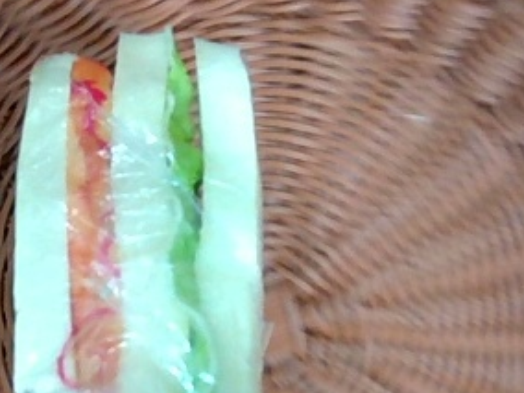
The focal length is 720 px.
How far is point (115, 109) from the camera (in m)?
0.142
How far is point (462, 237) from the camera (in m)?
0.246
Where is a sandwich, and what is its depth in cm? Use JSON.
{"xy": [142, 366], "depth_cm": 11.7}
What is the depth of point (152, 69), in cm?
15.1
